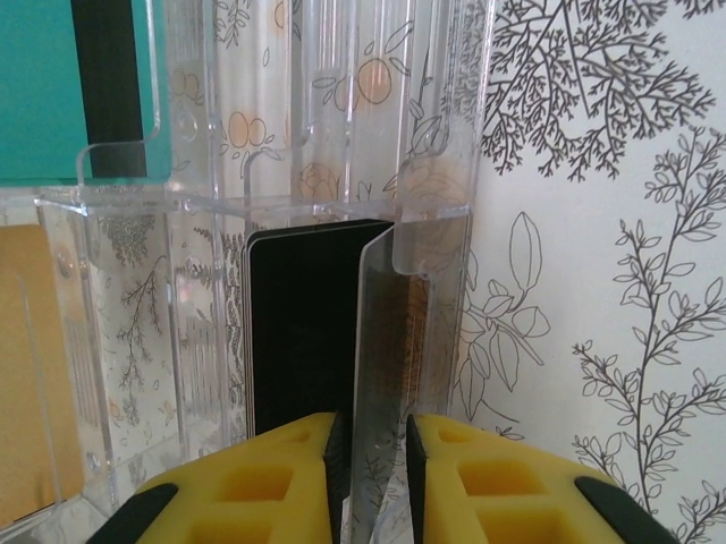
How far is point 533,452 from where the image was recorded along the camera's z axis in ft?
0.23

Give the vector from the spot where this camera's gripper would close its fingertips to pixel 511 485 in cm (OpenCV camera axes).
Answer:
(2.1, -0.1, -2.5)

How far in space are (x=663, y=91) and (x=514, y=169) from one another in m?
0.03

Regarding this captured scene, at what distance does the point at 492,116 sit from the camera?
0.11 m

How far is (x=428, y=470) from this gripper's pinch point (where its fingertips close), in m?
0.03

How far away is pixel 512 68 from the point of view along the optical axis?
0.11 meters

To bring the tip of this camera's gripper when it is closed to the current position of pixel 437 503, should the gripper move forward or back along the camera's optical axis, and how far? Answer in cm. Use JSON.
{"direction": "back", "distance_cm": 3.6}

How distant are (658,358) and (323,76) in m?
0.12

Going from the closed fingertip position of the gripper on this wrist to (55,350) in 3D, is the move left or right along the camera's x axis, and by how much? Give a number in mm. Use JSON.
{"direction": "left", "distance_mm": 85}

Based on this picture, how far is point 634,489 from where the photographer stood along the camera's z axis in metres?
0.11

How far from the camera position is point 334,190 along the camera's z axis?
0.477 ft

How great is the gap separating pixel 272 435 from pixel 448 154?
85 mm

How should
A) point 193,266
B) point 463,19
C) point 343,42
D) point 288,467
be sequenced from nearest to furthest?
point 288,467, point 463,19, point 343,42, point 193,266

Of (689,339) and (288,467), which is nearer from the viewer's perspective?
(288,467)

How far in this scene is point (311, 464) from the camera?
68mm

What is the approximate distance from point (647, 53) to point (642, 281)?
0.163 ft

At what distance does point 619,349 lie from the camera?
4.24 inches

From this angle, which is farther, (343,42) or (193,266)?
(193,266)

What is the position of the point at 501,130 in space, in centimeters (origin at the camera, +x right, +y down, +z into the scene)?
(3.5, -3.6, 11.3)

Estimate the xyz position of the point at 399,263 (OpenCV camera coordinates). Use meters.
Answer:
(0.008, -0.002, 0.113)

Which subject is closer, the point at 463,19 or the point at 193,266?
the point at 463,19

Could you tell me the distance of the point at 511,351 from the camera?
0.12 metres

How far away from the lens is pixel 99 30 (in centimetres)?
9.1

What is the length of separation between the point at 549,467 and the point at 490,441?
1.1 cm

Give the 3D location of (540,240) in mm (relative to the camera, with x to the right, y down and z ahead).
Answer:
(45, -8, 113)

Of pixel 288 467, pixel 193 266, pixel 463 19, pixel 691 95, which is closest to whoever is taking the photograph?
pixel 288 467

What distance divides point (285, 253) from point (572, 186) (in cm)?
7.0
